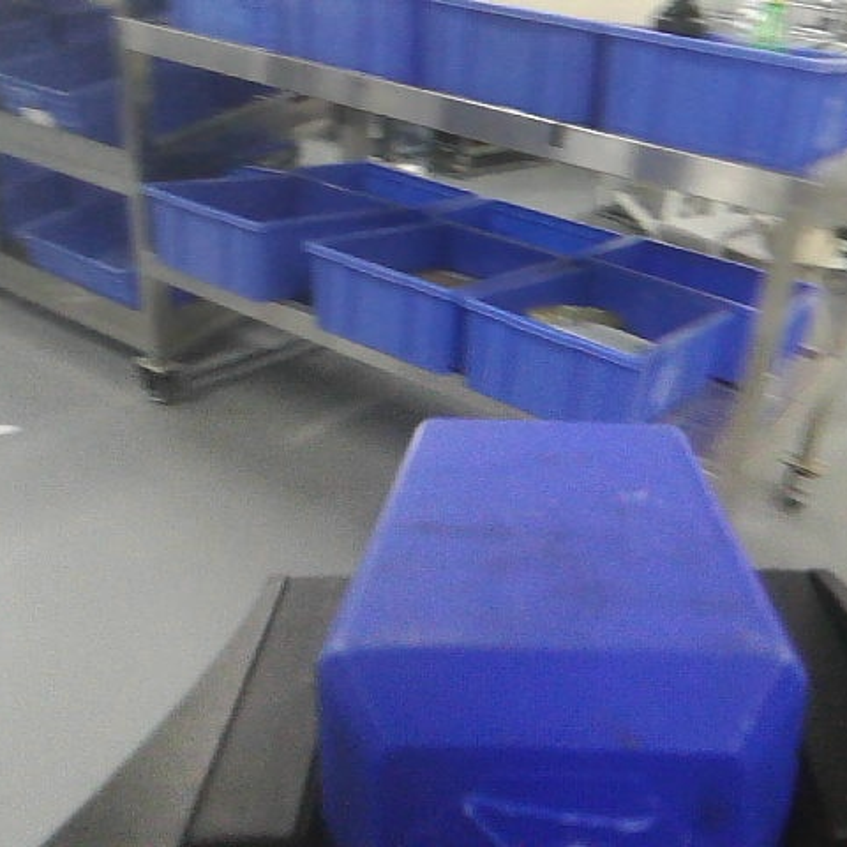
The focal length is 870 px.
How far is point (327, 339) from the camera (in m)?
1.751
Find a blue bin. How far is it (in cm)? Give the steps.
Location: (562, 662)
Edge pixels: (330, 633), (784, 633)
Span in the image = 784 - 330 = 454 px
Real span ≈ 4.0 cm
Distance from the camera = focal length * real span / span in the image = 870 * 4.0 / 454 = 7.7 cm
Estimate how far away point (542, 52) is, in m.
1.297
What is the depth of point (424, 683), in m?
0.074
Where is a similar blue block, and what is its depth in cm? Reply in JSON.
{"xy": [523, 60], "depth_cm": 131.9}
